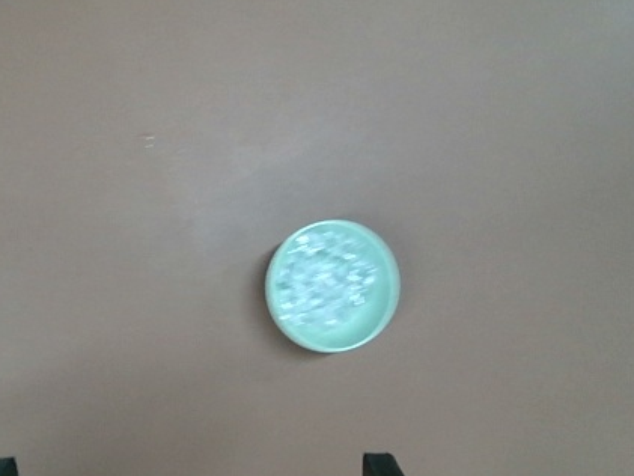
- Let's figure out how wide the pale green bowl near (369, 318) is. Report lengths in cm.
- 14.0 centimetres.
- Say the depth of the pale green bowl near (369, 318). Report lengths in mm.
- 615 millimetres.
